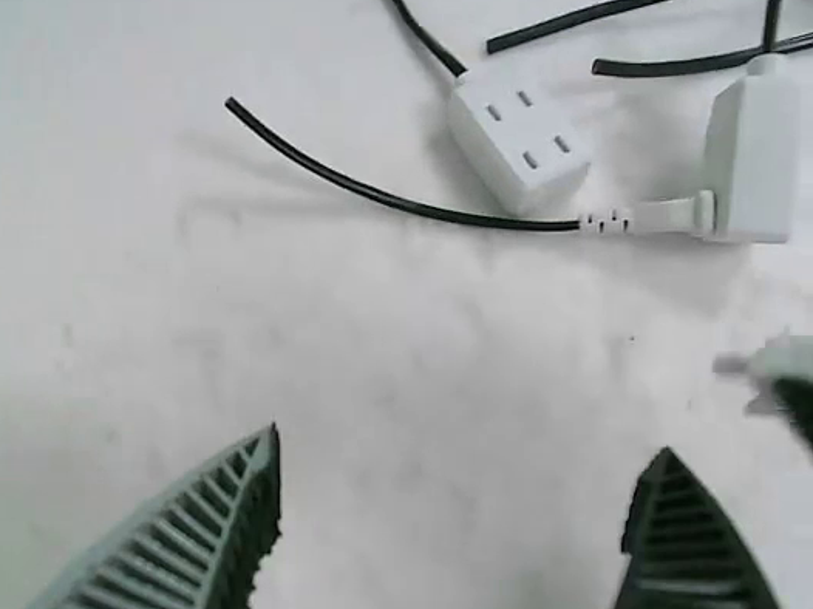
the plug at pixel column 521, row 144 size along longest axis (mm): 52
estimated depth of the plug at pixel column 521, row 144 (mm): 228
